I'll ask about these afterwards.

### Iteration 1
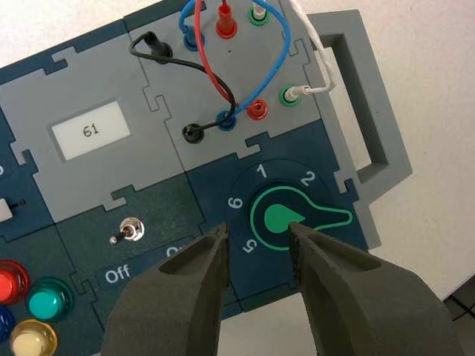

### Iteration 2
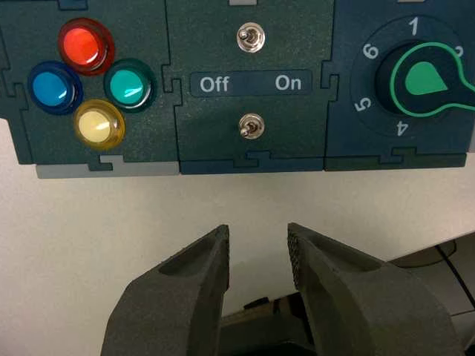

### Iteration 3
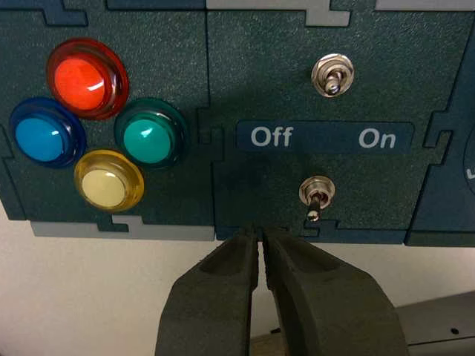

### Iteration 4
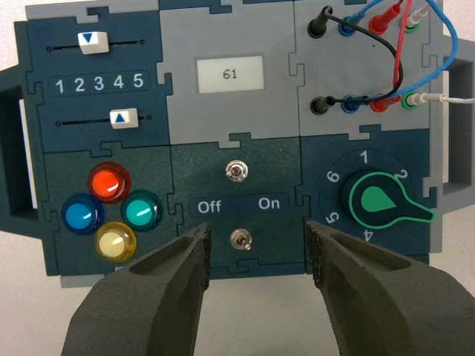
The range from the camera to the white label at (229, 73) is 24 centimetres.
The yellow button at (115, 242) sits 25 centimetres from the camera.
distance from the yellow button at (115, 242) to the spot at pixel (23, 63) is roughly 15 centimetres
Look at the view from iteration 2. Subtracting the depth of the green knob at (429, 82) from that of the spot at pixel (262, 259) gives 17 centimetres.
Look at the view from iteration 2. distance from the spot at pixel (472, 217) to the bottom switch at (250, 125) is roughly 28 centimetres
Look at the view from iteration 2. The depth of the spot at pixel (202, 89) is 20 centimetres.
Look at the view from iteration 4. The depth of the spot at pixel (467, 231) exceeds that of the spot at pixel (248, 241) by 9 centimetres.
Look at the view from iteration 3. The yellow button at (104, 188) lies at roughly 15 centimetres from the camera.
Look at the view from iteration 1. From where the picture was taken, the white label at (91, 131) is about 22 centimetres away.
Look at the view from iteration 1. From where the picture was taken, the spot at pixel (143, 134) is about 22 centimetres away.
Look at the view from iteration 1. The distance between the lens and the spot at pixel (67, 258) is 23 centimetres.
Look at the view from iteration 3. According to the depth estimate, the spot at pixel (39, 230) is 17 centimetres from the camera.
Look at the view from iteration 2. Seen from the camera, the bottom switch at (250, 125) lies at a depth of 21 centimetres.
